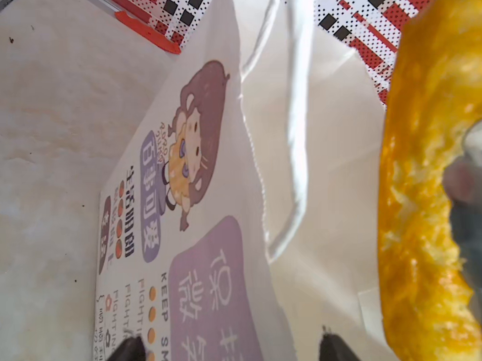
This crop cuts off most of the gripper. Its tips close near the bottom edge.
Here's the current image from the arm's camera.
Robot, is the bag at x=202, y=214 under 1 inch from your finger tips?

no

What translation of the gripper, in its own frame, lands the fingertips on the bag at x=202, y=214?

left 0.010 m; up 0.024 m; forward 0.037 m

